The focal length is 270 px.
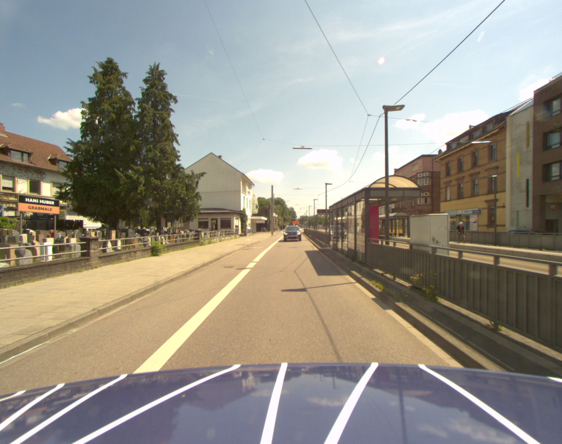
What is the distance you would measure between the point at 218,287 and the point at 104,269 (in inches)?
192

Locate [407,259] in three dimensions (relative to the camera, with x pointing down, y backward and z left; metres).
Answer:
(0.82, -5.71, -2.72)

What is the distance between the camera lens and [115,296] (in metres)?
6.18

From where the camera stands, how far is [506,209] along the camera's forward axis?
2914 centimetres

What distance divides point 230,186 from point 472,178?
3482 centimetres

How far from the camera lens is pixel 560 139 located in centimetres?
2345

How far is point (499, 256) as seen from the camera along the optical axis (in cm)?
1386

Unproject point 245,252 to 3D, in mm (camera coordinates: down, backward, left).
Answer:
(2011, -17542, 2320)

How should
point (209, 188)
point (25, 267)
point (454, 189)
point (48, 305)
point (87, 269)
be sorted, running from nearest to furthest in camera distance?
1. point (48, 305)
2. point (25, 267)
3. point (87, 269)
4. point (454, 189)
5. point (209, 188)

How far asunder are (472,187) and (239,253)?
3393 centimetres

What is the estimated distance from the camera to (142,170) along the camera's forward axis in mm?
21411

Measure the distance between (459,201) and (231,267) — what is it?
125 feet

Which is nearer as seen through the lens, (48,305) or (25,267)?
(48,305)

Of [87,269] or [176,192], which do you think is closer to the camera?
[87,269]

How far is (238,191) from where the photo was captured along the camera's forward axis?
44.3 m

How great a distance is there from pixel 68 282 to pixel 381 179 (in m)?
9.77

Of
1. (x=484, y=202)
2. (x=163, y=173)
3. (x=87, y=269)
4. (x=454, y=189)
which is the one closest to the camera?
(x=87, y=269)

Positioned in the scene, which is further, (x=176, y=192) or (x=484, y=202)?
(x=484, y=202)

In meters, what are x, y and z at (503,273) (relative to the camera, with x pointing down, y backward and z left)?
(1.83, -9.23, -7.82)

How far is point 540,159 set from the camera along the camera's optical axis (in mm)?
24926

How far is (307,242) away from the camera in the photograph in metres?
23.1

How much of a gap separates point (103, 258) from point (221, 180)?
121ft

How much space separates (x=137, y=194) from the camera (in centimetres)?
2082
